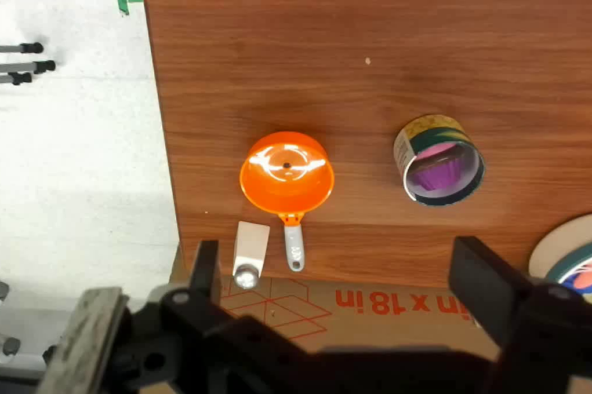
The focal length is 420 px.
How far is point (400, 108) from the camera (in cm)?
39.0
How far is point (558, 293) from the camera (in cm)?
11.5
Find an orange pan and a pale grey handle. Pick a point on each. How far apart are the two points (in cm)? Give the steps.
Orange pan: pixel (287, 178), depth ≈ 43.2 cm
Pale grey handle: pixel (293, 230), depth ≈ 44.0 cm
Difference in the image plane ≈ 5.4 cm
Depth difference = 44.0 - 43.2 = 0.8 cm
Straight-line distance = √(difference in the image plane² + depth difference²) = √(5.4² + 0.8²) = 5.5 cm
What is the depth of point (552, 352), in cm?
8.6
